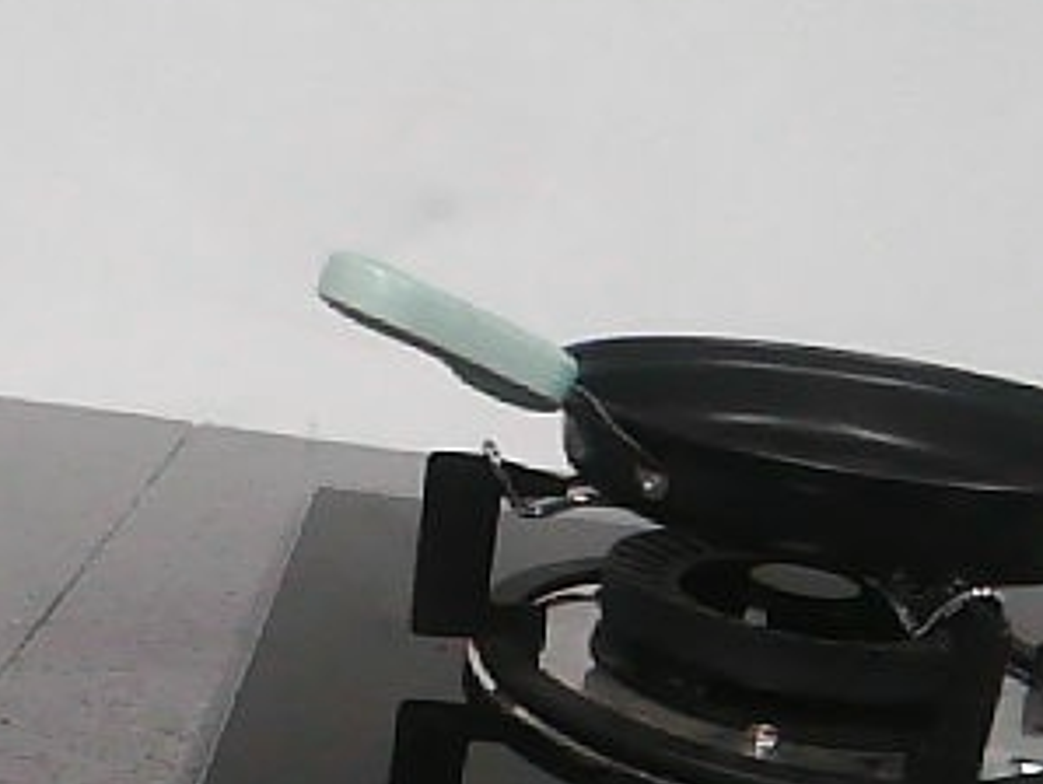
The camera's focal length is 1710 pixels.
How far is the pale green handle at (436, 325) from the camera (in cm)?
37.6
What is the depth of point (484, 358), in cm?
36.6
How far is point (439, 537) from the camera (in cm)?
43.7
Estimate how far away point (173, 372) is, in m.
0.72
